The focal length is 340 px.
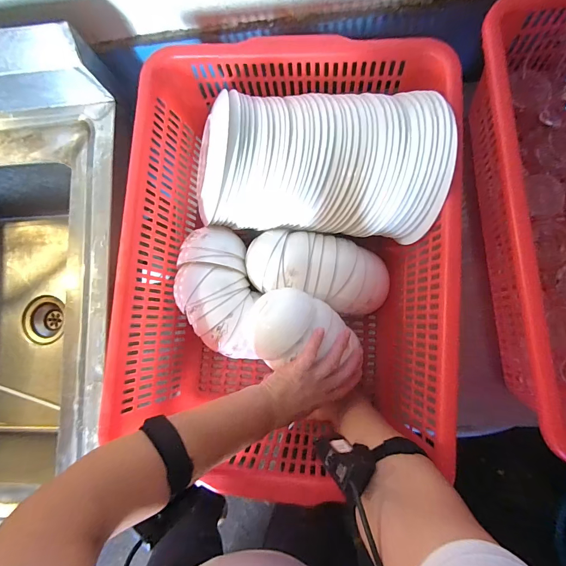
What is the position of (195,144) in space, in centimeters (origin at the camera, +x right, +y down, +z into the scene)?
(-15.6, -24.8, 61.3)

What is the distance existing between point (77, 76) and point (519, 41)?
0.65 m

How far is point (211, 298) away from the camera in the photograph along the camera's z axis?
0.52 m

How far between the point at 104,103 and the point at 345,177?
1.369ft

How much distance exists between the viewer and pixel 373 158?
44.8 cm

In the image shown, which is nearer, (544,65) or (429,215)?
(429,215)

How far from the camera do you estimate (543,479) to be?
3.629ft

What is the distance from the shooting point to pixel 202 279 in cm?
52.4

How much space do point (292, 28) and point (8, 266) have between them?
803 millimetres

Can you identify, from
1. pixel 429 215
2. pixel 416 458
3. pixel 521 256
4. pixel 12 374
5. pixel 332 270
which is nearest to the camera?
pixel 416 458

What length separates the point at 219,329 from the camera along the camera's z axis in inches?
20.41

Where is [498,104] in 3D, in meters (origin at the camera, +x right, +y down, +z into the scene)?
(0.269, -0.223, 0.428)

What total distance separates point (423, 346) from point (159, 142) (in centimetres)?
48.2

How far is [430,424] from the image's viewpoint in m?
0.42

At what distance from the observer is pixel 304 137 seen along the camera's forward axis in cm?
46.3

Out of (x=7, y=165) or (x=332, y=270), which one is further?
(x=7, y=165)

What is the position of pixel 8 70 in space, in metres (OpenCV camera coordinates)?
(-0.397, -0.308, 0.496)

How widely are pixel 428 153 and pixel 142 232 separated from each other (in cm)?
39.5

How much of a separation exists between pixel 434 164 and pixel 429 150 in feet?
0.06

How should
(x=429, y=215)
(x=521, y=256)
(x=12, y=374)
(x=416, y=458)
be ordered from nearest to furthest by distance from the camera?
1. (x=416, y=458)
2. (x=521, y=256)
3. (x=429, y=215)
4. (x=12, y=374)

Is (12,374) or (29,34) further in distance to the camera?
(12,374)

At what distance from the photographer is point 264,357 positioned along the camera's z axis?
460mm

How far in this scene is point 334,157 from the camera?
461 millimetres
